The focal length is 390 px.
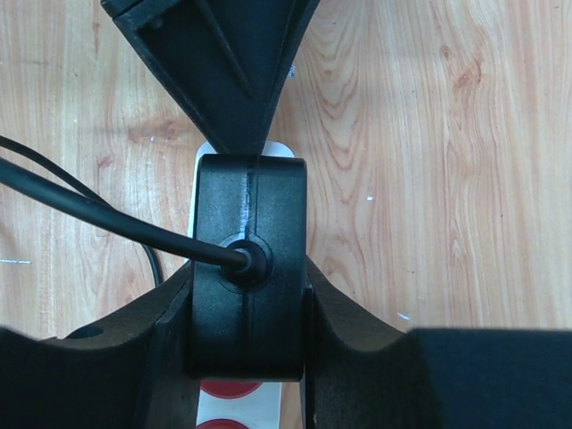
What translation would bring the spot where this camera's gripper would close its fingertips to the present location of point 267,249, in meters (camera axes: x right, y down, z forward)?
(0.008, -0.009, -0.048)

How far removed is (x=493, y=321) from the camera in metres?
0.21

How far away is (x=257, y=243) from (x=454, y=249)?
0.15 meters

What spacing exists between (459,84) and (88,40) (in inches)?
8.26

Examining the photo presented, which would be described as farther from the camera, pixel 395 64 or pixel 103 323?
pixel 395 64

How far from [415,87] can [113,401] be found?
0.720ft

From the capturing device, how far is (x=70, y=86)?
19.4 centimetres

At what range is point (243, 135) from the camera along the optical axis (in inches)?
6.09

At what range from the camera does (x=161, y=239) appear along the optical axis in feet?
0.27

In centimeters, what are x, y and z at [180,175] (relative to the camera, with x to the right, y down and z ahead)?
(-5.4, -2.0, 19.6)

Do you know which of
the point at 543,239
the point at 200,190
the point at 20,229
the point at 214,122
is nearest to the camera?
the point at 200,190

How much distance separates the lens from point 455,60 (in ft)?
0.75

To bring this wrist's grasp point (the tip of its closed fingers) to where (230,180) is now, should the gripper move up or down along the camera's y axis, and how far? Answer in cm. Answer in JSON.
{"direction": "up", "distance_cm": 2.8}

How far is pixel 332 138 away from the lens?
21.1cm

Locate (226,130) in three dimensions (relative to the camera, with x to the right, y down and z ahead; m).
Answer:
(-0.023, -0.033, 0.150)

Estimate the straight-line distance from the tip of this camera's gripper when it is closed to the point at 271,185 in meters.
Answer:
0.05

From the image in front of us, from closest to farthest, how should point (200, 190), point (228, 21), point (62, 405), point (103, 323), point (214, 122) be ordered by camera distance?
point (62, 405) < point (103, 323) < point (200, 190) < point (228, 21) < point (214, 122)

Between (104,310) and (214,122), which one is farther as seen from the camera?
(104,310)

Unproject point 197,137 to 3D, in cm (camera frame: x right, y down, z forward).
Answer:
(-4.7, -4.1, 20.0)

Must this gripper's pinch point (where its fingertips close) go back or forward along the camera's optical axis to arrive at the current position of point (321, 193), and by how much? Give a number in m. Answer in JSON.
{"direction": "forward", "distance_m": 0.057}

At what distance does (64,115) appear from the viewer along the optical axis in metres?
0.19

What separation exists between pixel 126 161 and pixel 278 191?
4.75 inches

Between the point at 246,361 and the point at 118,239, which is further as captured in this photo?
the point at 118,239

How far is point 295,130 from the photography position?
0.21m

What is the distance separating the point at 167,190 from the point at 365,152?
108 mm

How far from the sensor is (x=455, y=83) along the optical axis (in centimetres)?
22.7

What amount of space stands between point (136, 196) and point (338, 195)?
0.10 m
